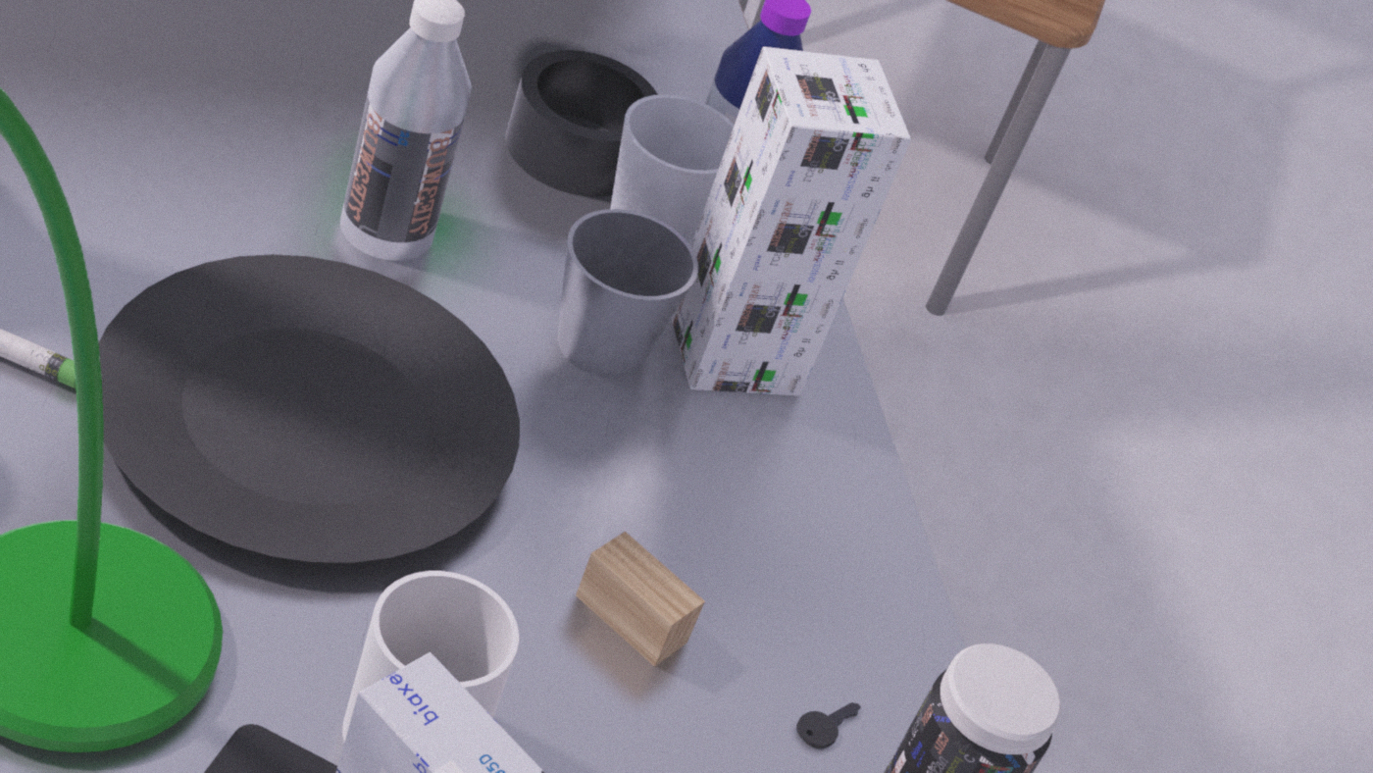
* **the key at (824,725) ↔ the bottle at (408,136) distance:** 42.5 cm.
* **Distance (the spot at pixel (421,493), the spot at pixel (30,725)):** 26.5 cm.
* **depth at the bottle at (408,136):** 129.5 cm.
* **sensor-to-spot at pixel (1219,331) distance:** 298.2 cm.
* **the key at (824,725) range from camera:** 118.2 cm.
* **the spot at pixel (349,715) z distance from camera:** 108.2 cm.
